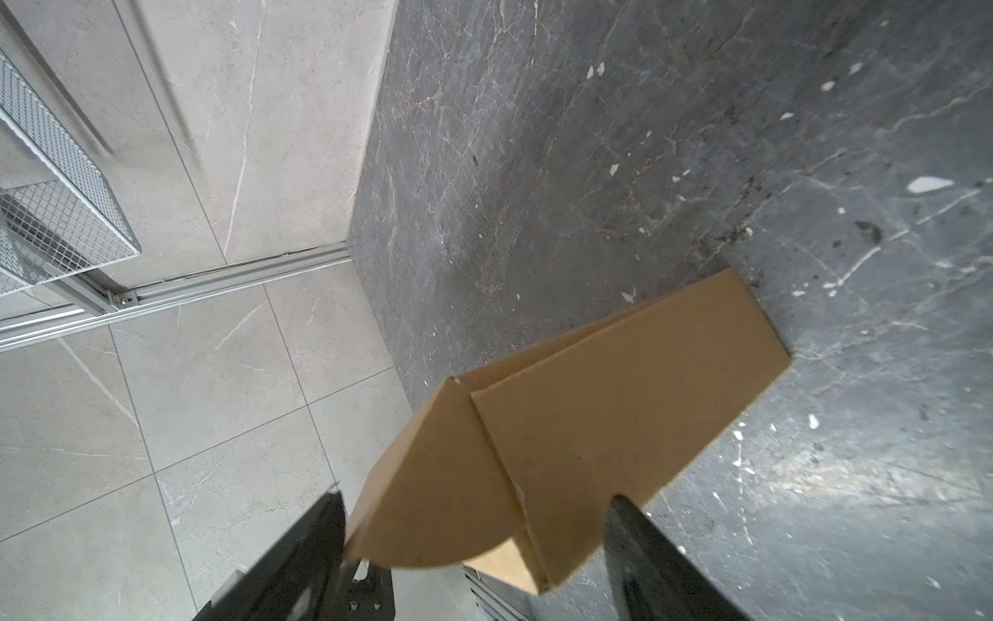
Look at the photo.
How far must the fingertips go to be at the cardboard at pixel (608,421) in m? Distance is 0.048 m.
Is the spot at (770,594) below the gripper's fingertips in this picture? Yes.
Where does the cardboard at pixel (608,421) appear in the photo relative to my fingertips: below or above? The cardboard at pixel (608,421) appears above the fingertips in the photo.
